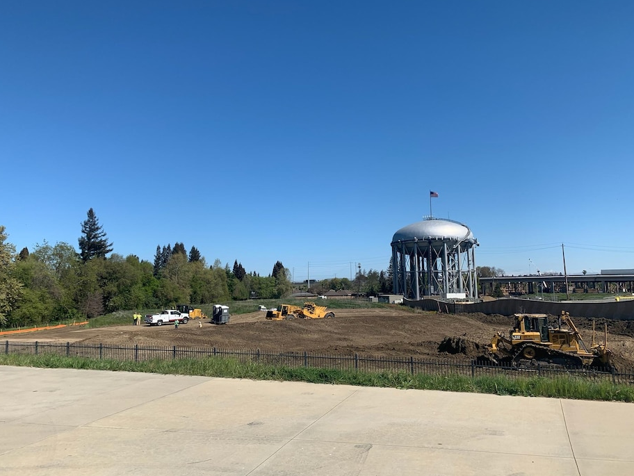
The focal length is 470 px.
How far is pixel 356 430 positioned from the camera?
1026 centimetres

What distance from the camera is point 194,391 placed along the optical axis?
14548 mm

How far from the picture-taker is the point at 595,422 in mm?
10830

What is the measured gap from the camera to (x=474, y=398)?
1350 cm

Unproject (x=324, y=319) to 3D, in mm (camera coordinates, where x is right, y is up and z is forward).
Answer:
(764, -8586, 49102)

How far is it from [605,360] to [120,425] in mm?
19382

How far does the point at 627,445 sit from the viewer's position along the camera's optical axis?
9040mm

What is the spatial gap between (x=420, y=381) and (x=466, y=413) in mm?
3680

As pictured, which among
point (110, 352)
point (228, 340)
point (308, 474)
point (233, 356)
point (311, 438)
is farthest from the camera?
point (228, 340)

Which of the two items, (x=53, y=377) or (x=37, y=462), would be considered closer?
(x=37, y=462)

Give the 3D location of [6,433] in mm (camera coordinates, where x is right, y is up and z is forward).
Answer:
(-6689, -4232, 10130)

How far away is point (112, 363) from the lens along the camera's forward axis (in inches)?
754

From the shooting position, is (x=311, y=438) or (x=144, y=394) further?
(x=144, y=394)

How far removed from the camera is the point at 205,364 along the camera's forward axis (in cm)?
1804

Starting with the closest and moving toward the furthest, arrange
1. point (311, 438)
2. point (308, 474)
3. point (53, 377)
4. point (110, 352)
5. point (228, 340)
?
point (308, 474)
point (311, 438)
point (53, 377)
point (110, 352)
point (228, 340)

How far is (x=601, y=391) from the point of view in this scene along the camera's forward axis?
44.0 ft

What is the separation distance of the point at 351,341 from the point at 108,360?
1946 cm

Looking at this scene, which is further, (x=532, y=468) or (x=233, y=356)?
(x=233, y=356)

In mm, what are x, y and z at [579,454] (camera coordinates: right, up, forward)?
(4778, -3942, 8577)

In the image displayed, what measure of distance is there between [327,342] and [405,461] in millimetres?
26426

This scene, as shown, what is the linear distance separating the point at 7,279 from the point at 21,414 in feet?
162

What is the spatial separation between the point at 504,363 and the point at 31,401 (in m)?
19.9

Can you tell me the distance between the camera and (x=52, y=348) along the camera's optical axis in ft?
84.6
